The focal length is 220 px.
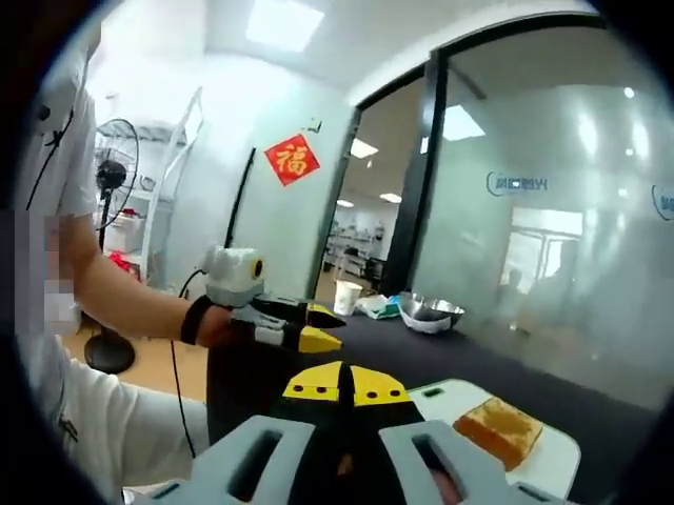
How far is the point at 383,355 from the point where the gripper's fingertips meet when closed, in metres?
0.310

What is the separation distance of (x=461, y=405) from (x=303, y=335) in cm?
25.2

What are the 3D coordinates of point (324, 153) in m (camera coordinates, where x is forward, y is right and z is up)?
(1.663, -0.198, 0.859)

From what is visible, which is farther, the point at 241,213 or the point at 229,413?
the point at 241,213

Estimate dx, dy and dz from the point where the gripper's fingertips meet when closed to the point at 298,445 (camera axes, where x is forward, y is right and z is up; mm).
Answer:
(-83, -25, 3)

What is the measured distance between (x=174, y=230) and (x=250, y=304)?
5.283 ft

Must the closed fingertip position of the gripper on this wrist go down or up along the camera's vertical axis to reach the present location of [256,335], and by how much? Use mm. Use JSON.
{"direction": "down", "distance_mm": 33}

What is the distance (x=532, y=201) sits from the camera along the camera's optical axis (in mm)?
514

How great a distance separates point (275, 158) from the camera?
1.519m

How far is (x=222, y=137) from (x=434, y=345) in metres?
1.846

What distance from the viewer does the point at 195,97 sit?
2.918 feet

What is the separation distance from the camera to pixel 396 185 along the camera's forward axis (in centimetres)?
126.6

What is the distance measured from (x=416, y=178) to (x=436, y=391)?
0.872m

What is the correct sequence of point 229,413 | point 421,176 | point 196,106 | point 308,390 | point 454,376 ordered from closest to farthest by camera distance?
1. point 308,390
2. point 229,413
3. point 454,376
4. point 421,176
5. point 196,106

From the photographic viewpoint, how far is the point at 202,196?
4.440 ft

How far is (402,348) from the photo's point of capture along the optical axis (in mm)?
449

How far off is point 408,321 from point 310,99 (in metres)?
1.854

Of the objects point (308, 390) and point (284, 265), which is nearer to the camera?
point (308, 390)

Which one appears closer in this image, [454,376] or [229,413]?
[229,413]

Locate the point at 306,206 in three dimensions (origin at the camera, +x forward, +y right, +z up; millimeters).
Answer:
(1693, -331, 406)

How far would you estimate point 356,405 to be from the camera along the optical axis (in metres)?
0.068

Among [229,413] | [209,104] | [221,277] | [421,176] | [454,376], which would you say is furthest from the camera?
[209,104]

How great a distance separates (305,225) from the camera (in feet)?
5.634

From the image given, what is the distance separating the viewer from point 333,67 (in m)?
1.288

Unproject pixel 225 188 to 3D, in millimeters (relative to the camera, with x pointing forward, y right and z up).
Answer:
(1416, -916, 519)

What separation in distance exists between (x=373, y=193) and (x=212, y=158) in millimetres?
1243

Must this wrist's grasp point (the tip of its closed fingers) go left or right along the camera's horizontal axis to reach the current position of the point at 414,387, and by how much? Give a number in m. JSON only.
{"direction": "right", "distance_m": 0.090}
